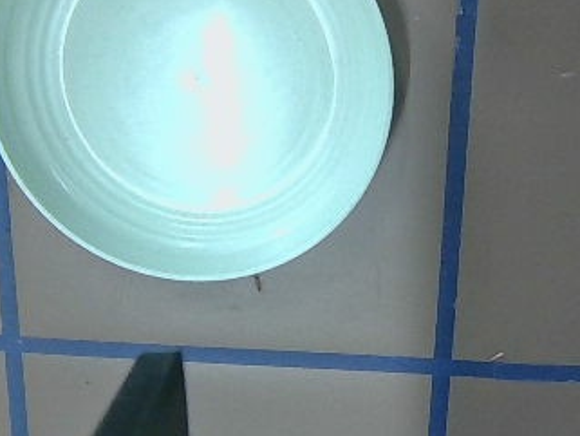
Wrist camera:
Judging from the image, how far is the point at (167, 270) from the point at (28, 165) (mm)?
Best guess: 86 mm.
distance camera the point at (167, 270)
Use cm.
43.6 cm from the camera.
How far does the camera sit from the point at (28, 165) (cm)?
43.2 cm, roughly.
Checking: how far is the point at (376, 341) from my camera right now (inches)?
That's 18.3 in.
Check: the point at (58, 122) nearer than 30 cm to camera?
No
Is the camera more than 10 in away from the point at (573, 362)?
Yes
